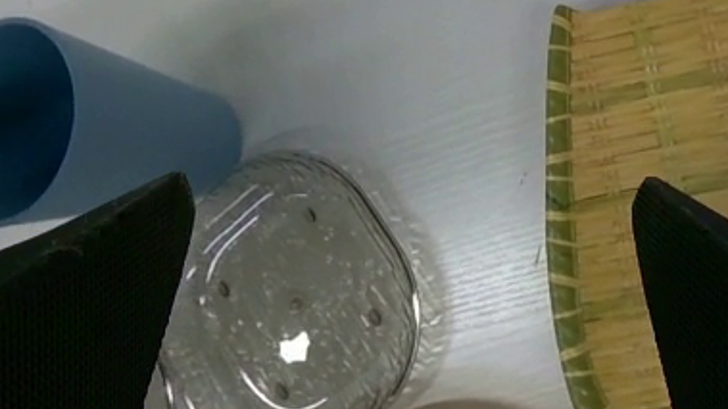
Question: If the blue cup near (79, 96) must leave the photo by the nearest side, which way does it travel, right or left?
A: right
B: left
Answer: B

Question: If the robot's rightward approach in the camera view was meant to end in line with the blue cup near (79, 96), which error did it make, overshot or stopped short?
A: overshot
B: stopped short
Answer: A

